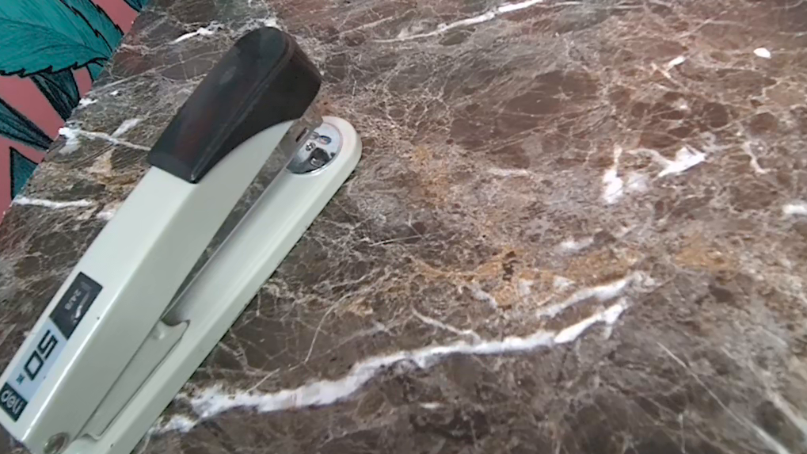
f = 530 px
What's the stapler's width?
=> Roughly 5.2 centimetres.
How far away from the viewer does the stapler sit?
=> Roughly 17.5 centimetres.
